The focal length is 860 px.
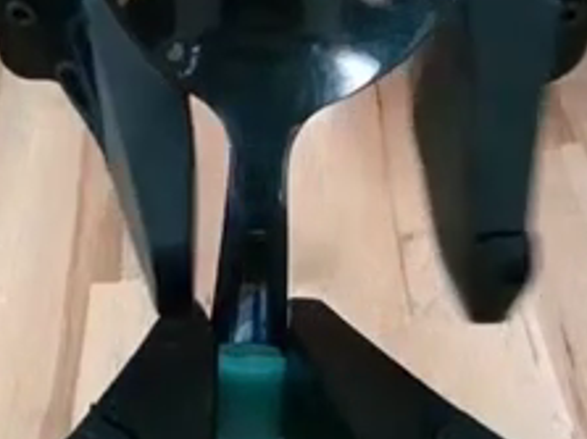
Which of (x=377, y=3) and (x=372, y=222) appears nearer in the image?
(x=377, y=3)

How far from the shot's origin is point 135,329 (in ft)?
1.141

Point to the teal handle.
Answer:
[235, 382]

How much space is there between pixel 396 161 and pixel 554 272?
0.293 ft

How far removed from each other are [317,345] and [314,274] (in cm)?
27.3

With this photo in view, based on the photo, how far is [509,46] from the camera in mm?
107

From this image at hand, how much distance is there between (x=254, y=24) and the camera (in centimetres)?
8.4

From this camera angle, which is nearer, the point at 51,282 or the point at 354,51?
the point at 354,51

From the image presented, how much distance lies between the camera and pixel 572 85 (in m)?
0.443

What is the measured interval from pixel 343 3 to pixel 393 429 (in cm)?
4.0

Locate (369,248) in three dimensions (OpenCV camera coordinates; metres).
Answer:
(0.031, 0.012, 0.374)

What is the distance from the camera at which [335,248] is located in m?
0.375

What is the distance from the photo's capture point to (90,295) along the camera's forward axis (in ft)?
1.188

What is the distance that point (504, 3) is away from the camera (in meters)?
0.110

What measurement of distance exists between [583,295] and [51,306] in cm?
21.5

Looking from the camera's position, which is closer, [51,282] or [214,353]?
[214,353]

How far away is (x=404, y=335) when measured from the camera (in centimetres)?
34.1

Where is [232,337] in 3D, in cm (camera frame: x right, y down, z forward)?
(-0.7, 1.3, 9.7)
